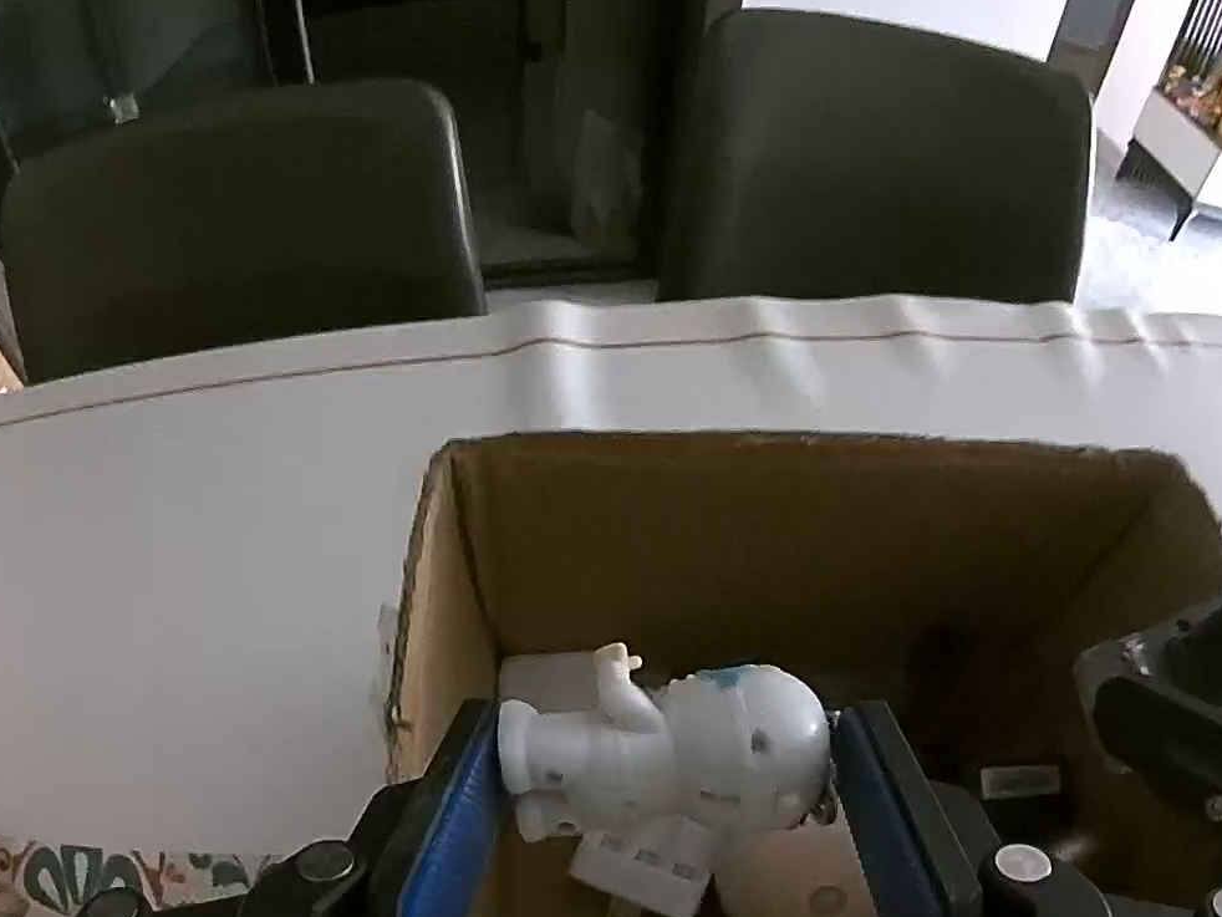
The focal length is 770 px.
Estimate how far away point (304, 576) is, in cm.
33.1
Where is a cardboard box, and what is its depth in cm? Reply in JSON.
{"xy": [946, 580], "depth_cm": 25.7}
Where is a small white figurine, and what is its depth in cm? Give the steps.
Location: (732, 748)
Opposite edges: (499, 744), (829, 733)
Apparent span = sqrt((829 - 499)**2 + (744 - 733)**2) = 330 px
Real span ~ 4.9 cm
Distance from the camera = focal length * real span / apparent span = 770 * 4.9 / 330 = 11.4 cm
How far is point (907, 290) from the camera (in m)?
0.64
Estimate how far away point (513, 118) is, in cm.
184.9
